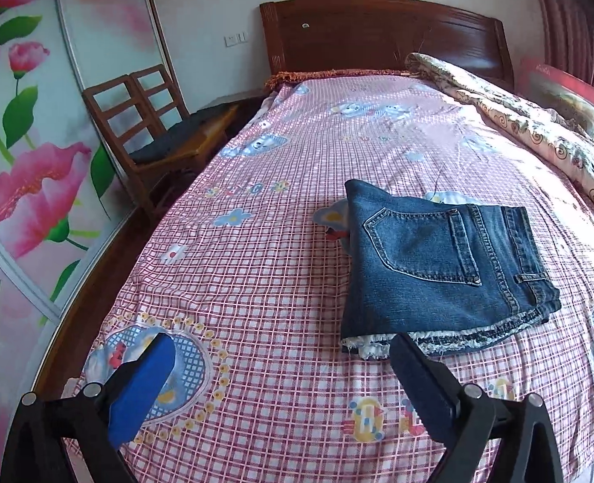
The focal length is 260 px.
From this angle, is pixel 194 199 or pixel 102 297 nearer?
pixel 194 199

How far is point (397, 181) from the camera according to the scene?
0.435 meters

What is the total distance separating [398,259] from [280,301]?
0.133 m

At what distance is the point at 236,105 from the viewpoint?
52.98 inches

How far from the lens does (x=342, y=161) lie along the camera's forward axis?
1.700 ft

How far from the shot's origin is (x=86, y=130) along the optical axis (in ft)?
3.015

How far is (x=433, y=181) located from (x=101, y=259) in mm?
1369

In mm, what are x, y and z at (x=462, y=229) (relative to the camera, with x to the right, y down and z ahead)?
(200, -19, 271)

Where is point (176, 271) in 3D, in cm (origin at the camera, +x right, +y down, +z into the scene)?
(-16.7, 4.0, 33.8)

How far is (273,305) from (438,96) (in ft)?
3.729

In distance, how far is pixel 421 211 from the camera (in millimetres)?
308

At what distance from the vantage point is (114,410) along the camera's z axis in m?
0.051

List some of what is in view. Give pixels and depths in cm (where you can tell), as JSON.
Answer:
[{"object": "dark wooden headboard", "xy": [383, 33]}, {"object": "flower-printed wardrobe", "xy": [4, 190]}, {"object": "rolled floral quilt", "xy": [536, 135]}, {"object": "pink checked bed sheet", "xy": [272, 276], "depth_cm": 31.1}, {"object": "dark blue denim pants", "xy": [442, 267], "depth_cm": 24.2}]

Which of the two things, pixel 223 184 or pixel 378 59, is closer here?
pixel 223 184

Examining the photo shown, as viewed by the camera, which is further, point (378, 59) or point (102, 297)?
point (378, 59)

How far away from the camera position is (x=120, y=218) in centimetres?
119.9

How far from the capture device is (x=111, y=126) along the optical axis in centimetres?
86.9

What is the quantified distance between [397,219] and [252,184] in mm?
294
